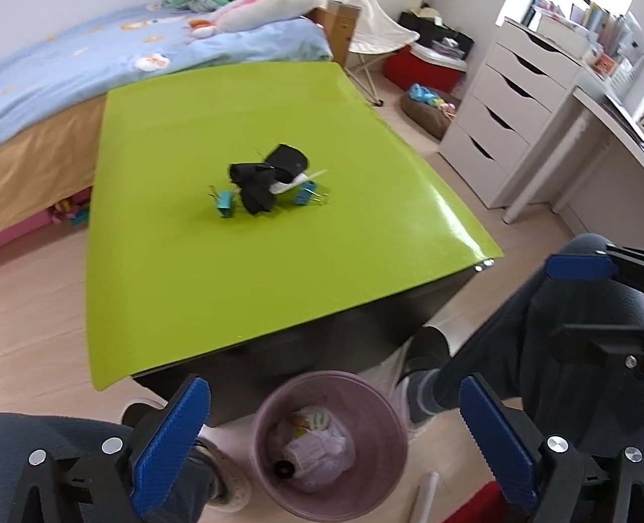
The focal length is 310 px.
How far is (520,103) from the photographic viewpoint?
791 mm

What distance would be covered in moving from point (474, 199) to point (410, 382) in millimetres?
829

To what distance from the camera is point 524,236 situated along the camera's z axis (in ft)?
3.387

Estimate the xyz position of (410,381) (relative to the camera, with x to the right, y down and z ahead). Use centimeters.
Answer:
(16.5, 22.3, 53.5)

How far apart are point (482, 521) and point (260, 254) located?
34.1cm

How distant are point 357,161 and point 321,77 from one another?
304 millimetres

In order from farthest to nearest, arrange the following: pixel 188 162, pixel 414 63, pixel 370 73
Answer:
pixel 370 73
pixel 414 63
pixel 188 162

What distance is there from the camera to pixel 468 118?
1015 mm

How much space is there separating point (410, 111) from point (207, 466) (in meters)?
1.546

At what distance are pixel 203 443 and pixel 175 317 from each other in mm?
375

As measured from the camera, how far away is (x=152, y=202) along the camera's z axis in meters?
0.299

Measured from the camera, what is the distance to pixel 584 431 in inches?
6.07

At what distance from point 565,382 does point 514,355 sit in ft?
0.284

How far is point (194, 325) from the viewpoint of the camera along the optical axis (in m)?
0.230

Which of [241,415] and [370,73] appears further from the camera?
[370,73]

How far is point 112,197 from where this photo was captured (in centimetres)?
29.8

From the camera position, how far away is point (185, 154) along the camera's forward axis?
352 millimetres

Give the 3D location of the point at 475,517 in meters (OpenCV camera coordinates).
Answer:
(0.152, 0.250, 0.202)

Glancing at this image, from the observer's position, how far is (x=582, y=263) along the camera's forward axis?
0.513ft

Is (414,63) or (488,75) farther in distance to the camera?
(414,63)

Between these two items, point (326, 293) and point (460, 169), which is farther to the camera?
point (460, 169)

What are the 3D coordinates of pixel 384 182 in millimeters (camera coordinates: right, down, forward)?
(77, -101, 381)

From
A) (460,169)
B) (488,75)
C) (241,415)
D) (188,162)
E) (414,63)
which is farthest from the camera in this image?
(414,63)
